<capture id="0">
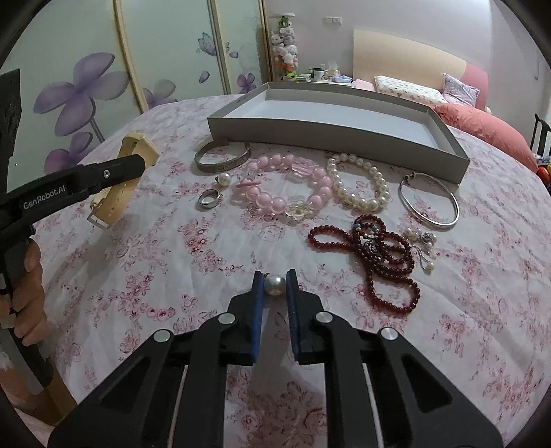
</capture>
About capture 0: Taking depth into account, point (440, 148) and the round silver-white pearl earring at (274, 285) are 29 cm apart.
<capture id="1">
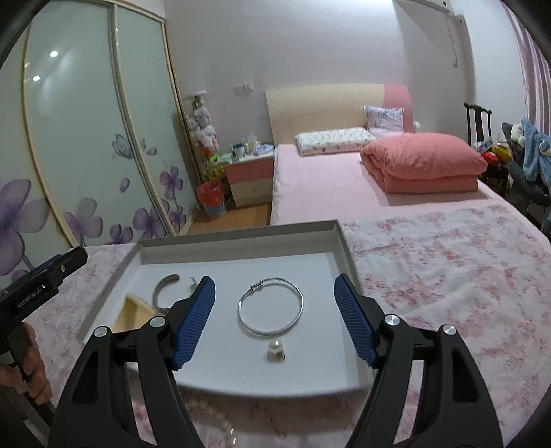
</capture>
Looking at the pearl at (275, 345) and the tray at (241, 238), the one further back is the tray.
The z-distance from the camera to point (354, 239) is 28 cm.
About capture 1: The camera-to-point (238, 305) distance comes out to 22 cm.
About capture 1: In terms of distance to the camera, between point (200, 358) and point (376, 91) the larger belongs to point (376, 91).
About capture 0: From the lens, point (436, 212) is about 15 cm away.
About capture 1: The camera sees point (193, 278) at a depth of 26 cm.
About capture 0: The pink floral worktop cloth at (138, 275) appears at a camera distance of 14 cm.
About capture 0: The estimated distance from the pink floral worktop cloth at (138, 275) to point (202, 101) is 47 cm.
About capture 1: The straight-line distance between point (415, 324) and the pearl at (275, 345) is 14 cm.
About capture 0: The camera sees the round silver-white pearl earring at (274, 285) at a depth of 12 cm.
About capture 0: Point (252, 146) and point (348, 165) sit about 11 cm from each other.
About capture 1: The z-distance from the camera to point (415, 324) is 16 cm.
